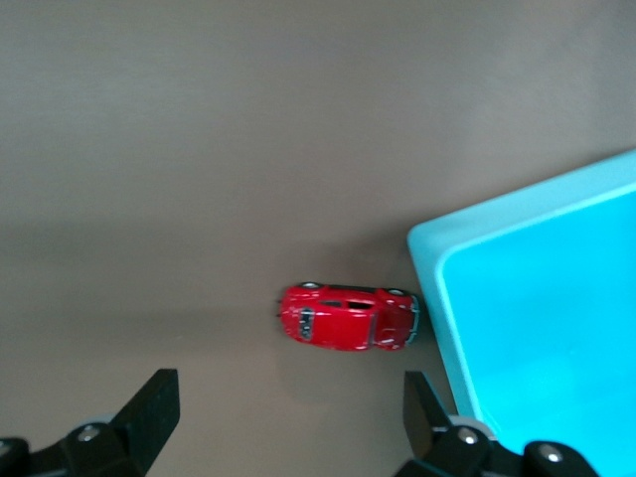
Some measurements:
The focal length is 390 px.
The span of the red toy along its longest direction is 0.109 metres.
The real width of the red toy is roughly 0.049 metres.
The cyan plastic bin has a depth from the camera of 0.318 metres.
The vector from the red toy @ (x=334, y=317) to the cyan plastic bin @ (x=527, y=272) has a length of 0.167 metres.
